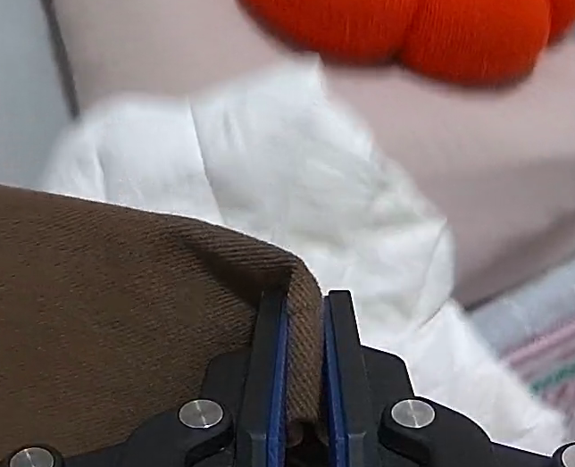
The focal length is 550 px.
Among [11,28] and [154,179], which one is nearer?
[154,179]

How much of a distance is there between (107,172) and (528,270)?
0.348 m

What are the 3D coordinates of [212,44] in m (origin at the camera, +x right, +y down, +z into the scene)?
(-0.052, -0.127, 0.355)

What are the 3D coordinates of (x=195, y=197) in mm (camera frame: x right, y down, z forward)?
(-39, -15, 232)

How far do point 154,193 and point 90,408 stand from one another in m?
0.119

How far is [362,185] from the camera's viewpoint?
22.5cm

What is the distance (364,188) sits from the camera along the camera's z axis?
0.739ft

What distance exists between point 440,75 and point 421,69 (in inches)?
0.58

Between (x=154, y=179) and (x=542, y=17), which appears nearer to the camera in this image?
(x=154, y=179)

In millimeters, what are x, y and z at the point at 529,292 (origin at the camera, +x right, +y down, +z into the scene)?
(204, 55, 435)

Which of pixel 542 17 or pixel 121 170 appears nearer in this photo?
pixel 121 170

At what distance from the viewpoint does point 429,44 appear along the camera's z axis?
36.0cm

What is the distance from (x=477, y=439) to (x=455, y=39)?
340 millimetres

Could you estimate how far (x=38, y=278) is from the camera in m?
0.134

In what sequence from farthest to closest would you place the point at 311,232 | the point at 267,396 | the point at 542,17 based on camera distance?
the point at 542,17 > the point at 311,232 > the point at 267,396

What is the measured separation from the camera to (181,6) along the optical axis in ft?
1.210

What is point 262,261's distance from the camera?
0.400 feet

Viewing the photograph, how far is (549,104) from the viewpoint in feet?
1.271

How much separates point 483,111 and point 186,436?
1.175ft

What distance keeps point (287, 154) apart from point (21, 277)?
0.125m

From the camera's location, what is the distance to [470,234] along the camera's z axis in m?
0.366

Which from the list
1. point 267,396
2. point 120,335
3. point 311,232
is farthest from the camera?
point 311,232

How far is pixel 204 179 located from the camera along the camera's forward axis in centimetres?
23.3
